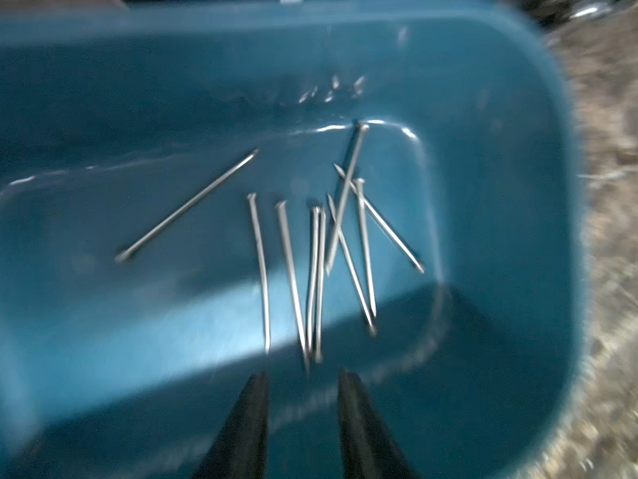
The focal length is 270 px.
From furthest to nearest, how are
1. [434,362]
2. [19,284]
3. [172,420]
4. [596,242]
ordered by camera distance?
[596,242], [434,362], [172,420], [19,284]

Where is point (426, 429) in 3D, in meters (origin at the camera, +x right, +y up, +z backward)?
(0.048, -0.081, -0.127)

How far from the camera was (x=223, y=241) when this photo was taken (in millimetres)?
126

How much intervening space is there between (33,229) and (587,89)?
1.074 feet

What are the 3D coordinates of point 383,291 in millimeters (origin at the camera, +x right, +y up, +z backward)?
(36, -27, -155)

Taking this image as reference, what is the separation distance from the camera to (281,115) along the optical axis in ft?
0.405

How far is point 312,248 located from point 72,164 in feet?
0.354

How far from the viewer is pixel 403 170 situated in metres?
0.151

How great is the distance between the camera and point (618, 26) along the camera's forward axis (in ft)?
0.645

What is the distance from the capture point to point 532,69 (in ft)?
0.310

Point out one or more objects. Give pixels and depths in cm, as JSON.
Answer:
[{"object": "teal storage box", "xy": [509, 175], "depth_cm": 11.8}]

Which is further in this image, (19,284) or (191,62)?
(19,284)

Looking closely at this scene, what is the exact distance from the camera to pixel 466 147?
0.131 m

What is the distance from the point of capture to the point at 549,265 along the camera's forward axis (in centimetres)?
11.4

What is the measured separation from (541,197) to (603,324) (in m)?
0.196

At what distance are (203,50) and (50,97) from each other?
0.148 ft

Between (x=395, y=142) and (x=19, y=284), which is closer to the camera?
(x=19, y=284)

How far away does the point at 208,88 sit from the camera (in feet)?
0.287
